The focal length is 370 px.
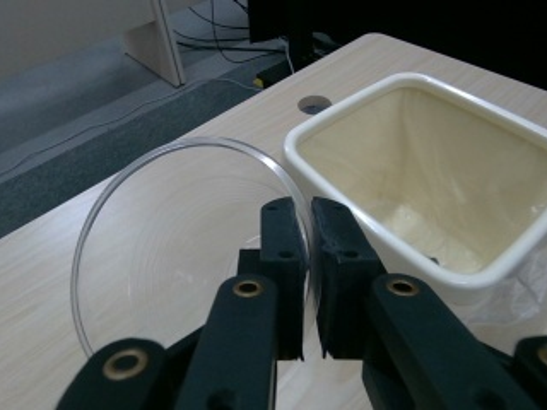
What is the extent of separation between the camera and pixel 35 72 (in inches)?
79.25

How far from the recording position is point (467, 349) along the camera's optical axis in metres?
0.06

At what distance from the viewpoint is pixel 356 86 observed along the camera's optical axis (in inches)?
22.38

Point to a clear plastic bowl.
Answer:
[168, 231]

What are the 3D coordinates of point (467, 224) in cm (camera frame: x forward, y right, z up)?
(34.0, 17.9, -1.8)

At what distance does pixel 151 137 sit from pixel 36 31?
545 millimetres

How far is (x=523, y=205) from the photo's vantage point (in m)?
0.29

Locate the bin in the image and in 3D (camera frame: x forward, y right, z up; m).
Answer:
(440, 180), at (0.344, 0.155, 0.023)

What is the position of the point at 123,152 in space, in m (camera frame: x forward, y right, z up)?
(1.526, -0.616, 0.215)

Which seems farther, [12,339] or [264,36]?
[264,36]

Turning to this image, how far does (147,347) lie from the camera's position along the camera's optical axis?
0.06m

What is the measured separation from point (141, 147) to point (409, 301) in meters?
1.60

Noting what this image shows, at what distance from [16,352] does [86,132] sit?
1.51 metres

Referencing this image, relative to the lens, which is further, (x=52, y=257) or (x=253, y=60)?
(x=253, y=60)

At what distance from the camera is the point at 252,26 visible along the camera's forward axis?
1.69 meters

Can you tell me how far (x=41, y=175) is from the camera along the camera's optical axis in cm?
146.7

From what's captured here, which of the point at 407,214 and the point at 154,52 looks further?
the point at 154,52

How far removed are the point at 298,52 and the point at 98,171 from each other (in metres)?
1.01

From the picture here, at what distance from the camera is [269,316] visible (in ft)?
0.21
